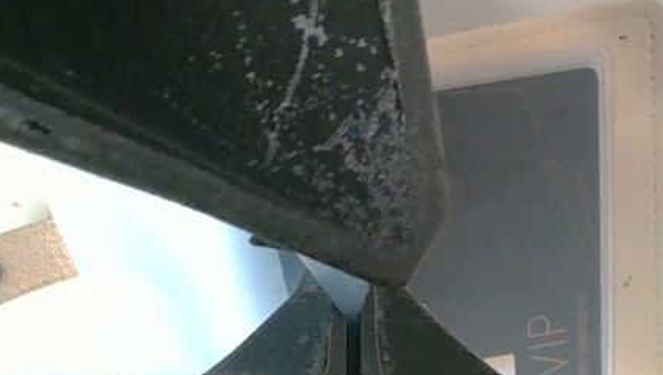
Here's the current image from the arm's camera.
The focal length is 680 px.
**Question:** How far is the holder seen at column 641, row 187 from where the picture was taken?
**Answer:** The holder seen at column 641, row 187 sits about 17.9 centimetres away.

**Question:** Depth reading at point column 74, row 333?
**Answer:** It's 22.4 centimetres away.

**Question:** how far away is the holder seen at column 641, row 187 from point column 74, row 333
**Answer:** They're about 18.0 centimetres apart.

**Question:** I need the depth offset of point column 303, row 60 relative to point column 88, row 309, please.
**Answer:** Just about -15.7 centimetres.

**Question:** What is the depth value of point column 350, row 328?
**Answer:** 9.6 centimetres.

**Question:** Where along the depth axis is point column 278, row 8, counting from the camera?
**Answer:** 6.1 centimetres or so.

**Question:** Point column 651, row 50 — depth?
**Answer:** Its depth is about 17.3 centimetres.

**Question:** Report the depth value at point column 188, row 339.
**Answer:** Around 21.6 centimetres.

